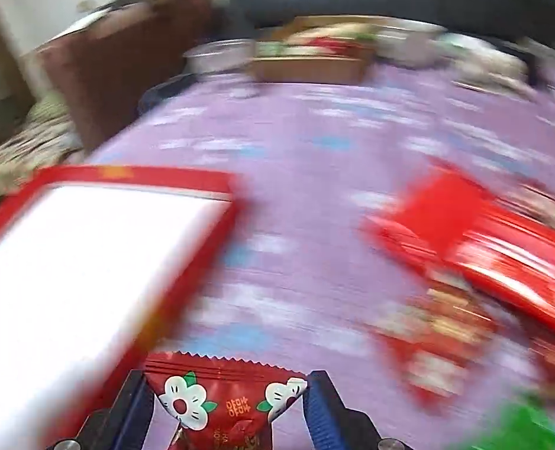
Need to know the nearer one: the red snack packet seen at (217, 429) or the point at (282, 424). the red snack packet seen at (217, 429)
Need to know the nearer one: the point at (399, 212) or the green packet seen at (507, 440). the green packet seen at (507, 440)
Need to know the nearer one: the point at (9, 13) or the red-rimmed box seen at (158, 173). the red-rimmed box seen at (158, 173)
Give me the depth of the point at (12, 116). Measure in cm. 248 cm
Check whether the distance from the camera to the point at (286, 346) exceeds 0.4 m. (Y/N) N
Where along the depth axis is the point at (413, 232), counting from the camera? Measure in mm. 218 mm
